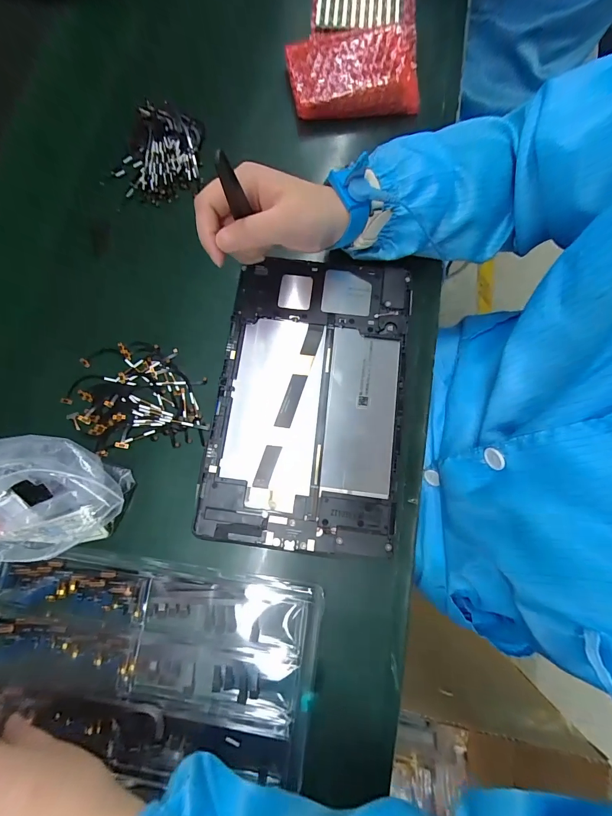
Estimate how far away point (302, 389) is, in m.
0.279
